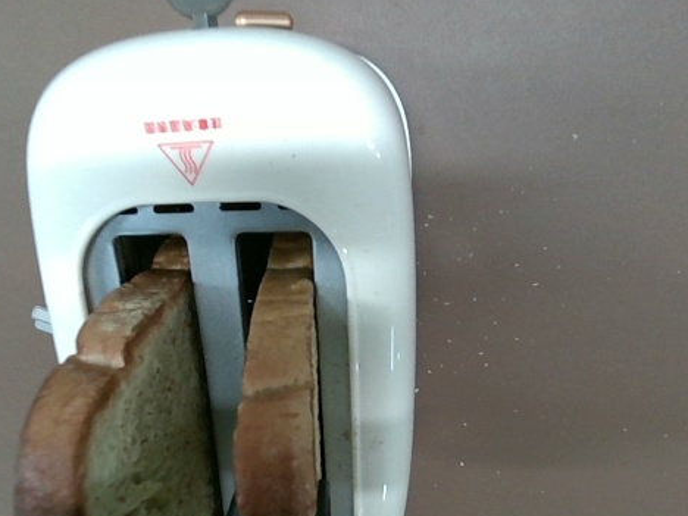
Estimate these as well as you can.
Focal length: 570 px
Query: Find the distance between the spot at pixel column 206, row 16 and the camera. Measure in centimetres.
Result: 18.5 centimetres.
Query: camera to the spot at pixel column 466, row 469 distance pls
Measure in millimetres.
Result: 381 millimetres.
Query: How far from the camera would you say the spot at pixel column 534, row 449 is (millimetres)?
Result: 374 millimetres.
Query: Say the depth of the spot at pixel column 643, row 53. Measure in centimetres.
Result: 30.7 centimetres.
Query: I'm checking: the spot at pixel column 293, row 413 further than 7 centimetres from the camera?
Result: Yes.
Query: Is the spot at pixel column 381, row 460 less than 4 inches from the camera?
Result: No.
